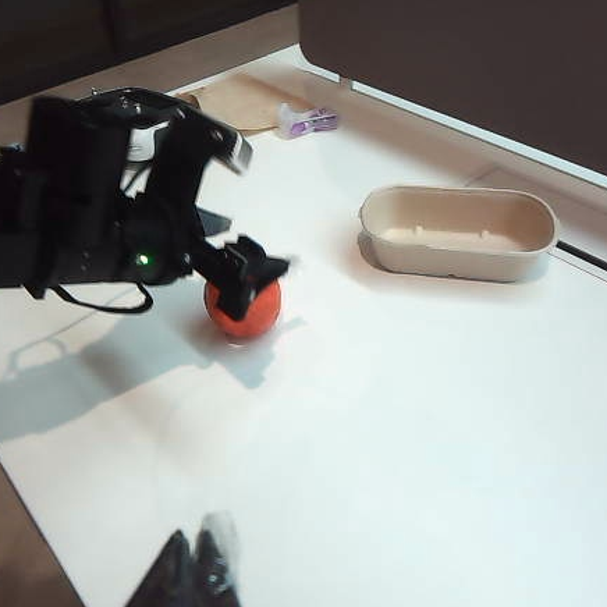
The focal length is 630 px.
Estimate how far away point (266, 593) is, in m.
0.419
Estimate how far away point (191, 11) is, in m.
3.149
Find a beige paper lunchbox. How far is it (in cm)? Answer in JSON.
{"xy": [475, 234], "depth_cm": 69.8}
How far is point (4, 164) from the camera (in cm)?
38.3
